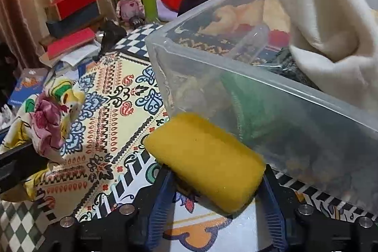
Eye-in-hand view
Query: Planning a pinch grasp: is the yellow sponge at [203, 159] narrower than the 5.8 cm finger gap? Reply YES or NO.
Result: YES
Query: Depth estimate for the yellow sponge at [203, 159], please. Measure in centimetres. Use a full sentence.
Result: Measured from the camera, the yellow sponge at [203, 159] is 10.7 cm away.
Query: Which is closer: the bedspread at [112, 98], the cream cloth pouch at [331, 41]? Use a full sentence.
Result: Comparing the bedspread at [112, 98] and the cream cloth pouch at [331, 41], the smaller distance from the camera belongs to the cream cloth pouch.
